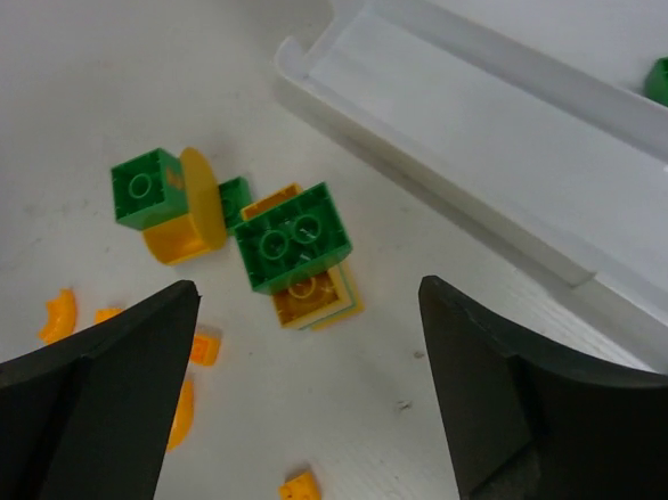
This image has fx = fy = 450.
If the goal is to get the orange curved lego at column 62, row 309 farther from the photo's vertical midline, should I tap its left or right side? right
Which sideways error, left or right from the camera's view, does the gripper have when the orange curved lego at column 62, row 309 is the reference? right
Which of the dark green brick at column 234, row 191 or the orange curved lego at column 62, row 309 has the larger y coordinate if y increases downward in the image? the orange curved lego
